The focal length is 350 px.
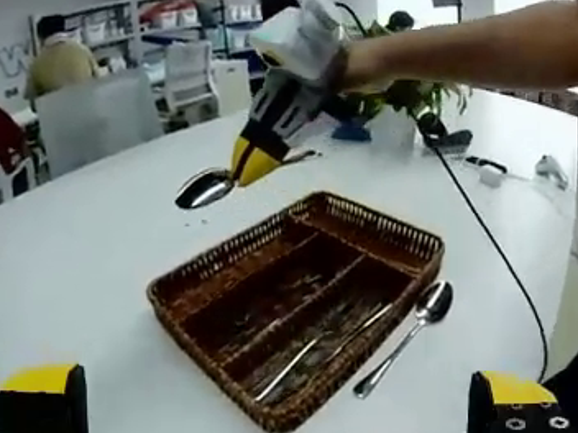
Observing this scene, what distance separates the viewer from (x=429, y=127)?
89.3cm

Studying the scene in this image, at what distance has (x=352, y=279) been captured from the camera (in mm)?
455

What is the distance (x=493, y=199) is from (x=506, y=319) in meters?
0.354

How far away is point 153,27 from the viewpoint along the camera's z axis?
413.5 cm

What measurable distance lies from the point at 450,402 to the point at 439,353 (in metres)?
0.070

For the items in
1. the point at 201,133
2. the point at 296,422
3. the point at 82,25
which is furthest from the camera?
the point at 82,25

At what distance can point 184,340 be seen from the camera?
1.174ft

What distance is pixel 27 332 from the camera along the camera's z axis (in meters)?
0.379

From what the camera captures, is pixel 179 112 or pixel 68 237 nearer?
pixel 68 237

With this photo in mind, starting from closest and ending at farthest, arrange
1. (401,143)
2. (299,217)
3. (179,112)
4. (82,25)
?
(299,217)
(401,143)
(179,112)
(82,25)

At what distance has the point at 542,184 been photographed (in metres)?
0.705

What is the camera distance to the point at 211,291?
46.9 centimetres

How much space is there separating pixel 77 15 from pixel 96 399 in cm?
512.1

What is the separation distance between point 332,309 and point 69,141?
1132 millimetres

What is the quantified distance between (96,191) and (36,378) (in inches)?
32.41

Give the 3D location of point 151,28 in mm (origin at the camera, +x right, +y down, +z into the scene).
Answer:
(-1949, -2667, 4123)

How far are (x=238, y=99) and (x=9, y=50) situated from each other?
11.404ft

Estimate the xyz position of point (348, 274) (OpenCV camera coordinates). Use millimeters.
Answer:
(79, 77, 447)

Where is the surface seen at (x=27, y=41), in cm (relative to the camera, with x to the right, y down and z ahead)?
(-354.8, -233.9, 322.9)

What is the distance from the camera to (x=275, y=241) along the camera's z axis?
557mm

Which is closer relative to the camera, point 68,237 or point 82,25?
point 68,237

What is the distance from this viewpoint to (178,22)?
4.289 meters

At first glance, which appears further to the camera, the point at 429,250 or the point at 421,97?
the point at 421,97
